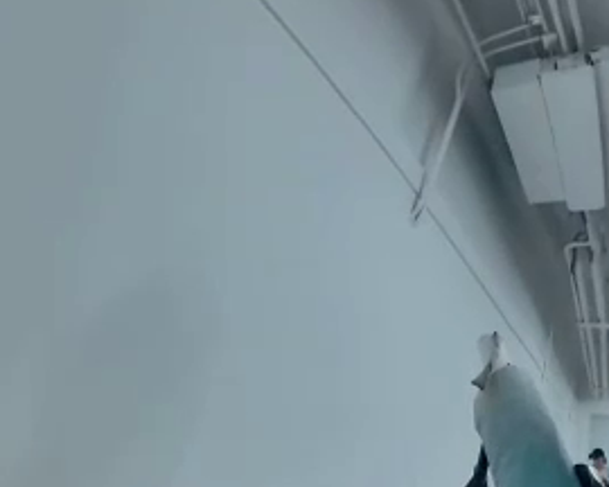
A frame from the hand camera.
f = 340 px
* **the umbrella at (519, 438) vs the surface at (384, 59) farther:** surface at (384, 59)
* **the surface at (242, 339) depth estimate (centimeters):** 82.8
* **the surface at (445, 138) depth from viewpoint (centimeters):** 144.9
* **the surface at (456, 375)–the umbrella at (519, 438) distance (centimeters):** 144.3
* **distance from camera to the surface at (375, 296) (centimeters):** 114.0
